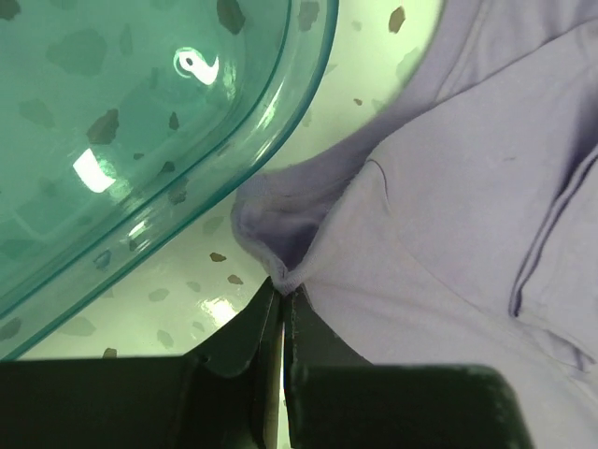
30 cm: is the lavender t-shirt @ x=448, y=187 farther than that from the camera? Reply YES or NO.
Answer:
NO
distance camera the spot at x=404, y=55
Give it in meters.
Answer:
0.203 m
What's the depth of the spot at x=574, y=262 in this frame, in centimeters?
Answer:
24.1 cm
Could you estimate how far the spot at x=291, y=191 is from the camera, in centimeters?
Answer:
20.0 cm
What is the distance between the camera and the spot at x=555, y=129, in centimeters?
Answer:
22.4 cm
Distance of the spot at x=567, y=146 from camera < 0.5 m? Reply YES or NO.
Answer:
YES
